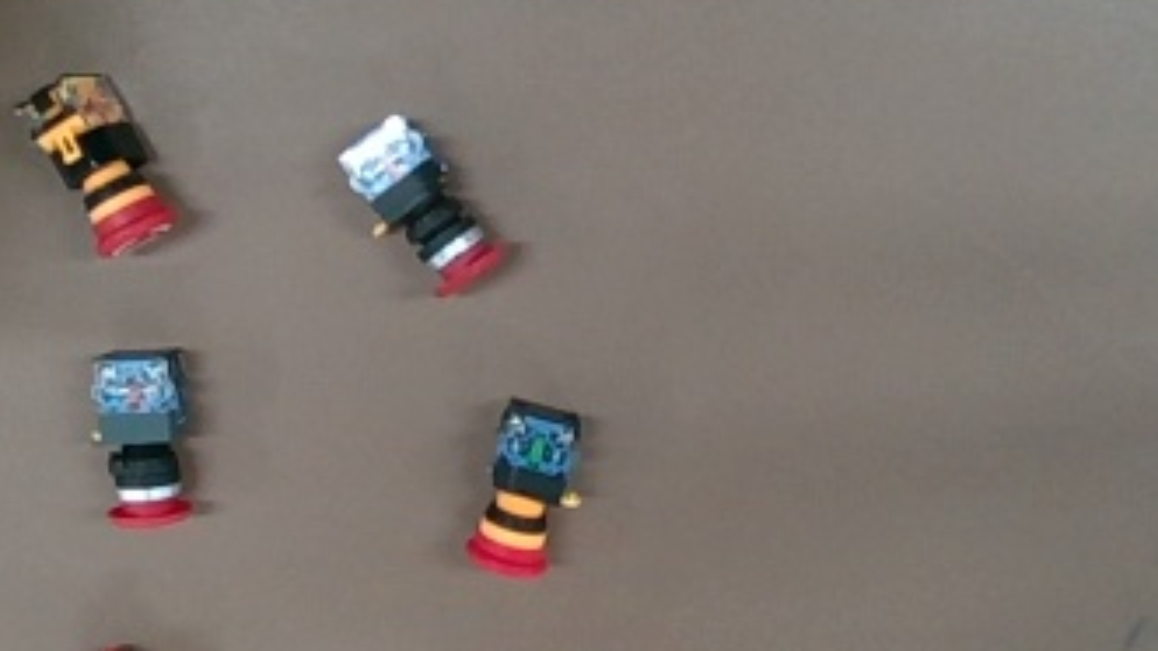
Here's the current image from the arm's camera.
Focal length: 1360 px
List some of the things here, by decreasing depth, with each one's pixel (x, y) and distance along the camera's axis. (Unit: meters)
1. small toy robot: [138, 397]; 0.603 m
2. small toy robot: [537, 446]; 0.601 m
3. small toy robot: [85, 127]; 0.582 m
4. small toy robot: [393, 166]; 0.579 m

